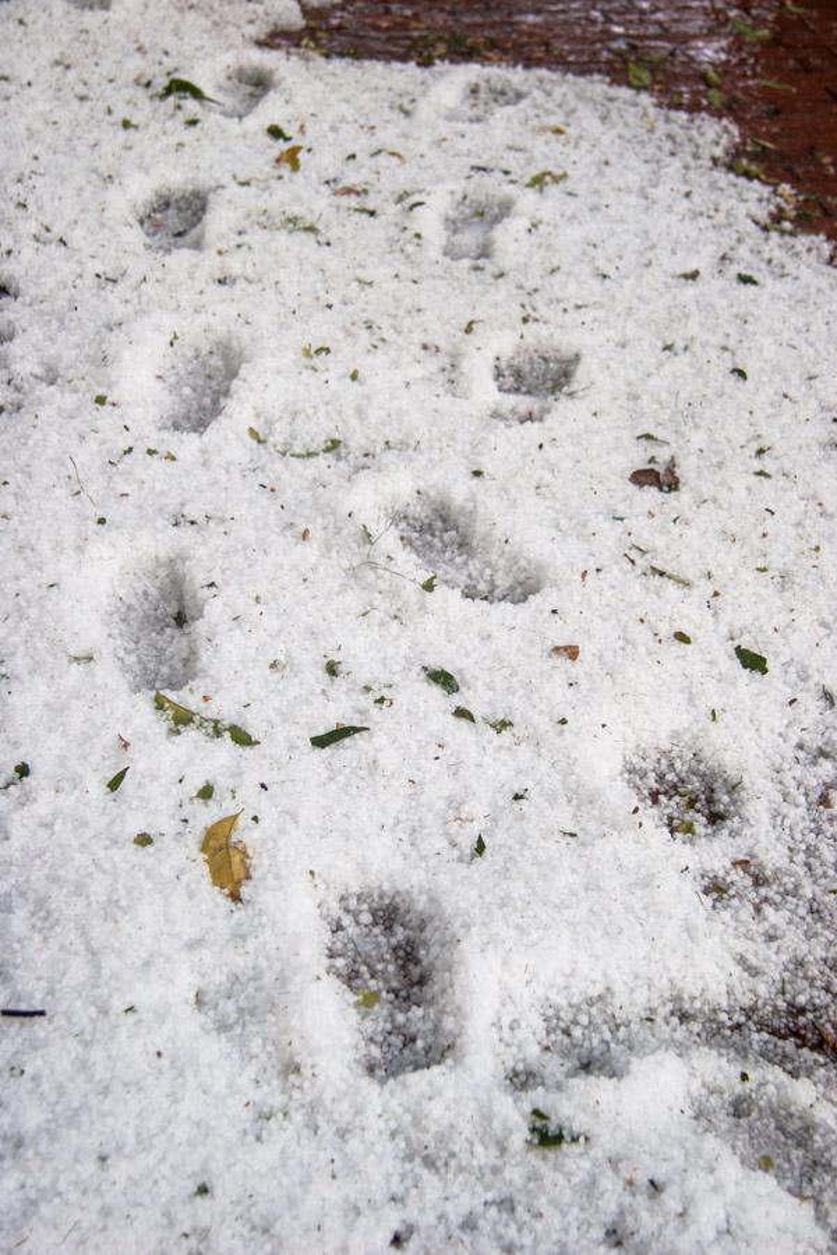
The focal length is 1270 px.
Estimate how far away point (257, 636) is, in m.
1.762
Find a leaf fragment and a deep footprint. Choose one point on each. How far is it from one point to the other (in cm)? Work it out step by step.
Leaf fragment: pixel (226, 856), depth ≈ 155.5 cm
Deep footprint: pixel (394, 980), depth ≈ 152.9 cm
Offset in the image plane ≈ 25.0 cm
Depth offset = 155.5 − 152.9 = 2.6 cm
Straight-line distance = √(offset in the image plane² + depth offset²) = √(25.0² + 2.6²) = 25.1 cm
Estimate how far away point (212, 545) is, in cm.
186.0
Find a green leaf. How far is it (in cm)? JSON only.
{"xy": [201, 721], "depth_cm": 167.2}
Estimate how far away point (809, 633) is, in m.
1.825
